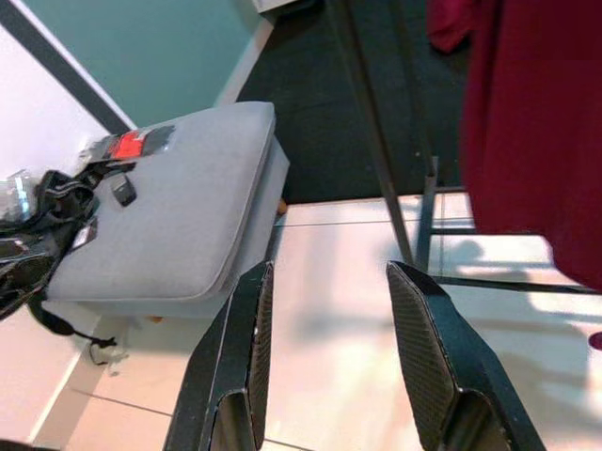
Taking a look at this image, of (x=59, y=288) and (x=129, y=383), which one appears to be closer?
(x=59, y=288)

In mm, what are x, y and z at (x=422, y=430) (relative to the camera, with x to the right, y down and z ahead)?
(25, 44, 78)

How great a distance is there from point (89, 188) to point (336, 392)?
2.303 feet

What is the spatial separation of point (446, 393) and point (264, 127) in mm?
823

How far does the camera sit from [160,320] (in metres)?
1.095

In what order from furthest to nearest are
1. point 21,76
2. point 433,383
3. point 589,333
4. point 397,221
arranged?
point 21,76 → point 589,333 → point 397,221 → point 433,383

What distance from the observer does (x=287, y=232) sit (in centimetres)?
107.9

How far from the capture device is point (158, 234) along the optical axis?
72.9cm

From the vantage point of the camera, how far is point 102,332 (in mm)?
1012

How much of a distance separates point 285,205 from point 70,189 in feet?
1.849

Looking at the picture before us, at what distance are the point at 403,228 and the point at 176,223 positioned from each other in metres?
0.444

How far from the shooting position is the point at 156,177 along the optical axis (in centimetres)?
84.2

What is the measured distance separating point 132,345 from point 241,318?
3.802ft

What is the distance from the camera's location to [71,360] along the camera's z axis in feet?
3.202

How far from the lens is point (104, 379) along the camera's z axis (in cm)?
103.9

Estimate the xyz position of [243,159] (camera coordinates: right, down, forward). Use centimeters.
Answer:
(-12.3, -12.7, 78.8)

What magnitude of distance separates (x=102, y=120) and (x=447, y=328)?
1162mm

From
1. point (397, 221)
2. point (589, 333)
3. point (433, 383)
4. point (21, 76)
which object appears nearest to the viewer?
point (433, 383)

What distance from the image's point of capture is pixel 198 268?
66.5cm

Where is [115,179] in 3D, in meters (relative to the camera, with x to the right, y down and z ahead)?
(-0.442, -0.094, 0.886)

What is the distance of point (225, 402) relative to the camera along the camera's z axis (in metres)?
0.064

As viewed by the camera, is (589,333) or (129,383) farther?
(129,383)

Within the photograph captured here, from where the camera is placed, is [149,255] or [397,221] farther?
[149,255]
